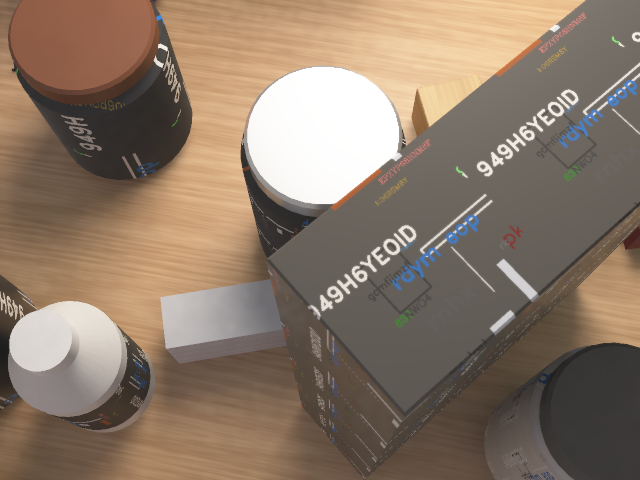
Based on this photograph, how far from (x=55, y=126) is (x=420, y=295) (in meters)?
0.340

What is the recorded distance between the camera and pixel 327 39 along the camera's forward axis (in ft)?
1.981

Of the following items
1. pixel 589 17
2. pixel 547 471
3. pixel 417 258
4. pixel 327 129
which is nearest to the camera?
pixel 417 258

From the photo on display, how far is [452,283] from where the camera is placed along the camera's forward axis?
0.235 meters

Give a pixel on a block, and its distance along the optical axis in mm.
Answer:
[221, 321], 491 mm

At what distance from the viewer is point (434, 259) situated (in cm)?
23.7

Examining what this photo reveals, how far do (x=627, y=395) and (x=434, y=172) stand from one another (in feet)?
0.604

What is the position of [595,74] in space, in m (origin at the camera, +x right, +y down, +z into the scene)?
(0.083, -0.050, 0.256)

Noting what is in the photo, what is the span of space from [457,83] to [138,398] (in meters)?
0.278

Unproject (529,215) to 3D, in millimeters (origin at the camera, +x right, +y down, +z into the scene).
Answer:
(60, -7, 241)

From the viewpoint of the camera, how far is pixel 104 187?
56.9cm

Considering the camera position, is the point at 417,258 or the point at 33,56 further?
the point at 33,56

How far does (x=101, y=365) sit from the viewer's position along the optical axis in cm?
43.1

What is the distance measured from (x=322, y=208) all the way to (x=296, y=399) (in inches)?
6.21

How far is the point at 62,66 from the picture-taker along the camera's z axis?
46.5 cm

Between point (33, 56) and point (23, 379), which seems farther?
point (33, 56)

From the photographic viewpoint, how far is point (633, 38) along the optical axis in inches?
10.21

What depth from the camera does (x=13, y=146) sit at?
58.0 centimetres
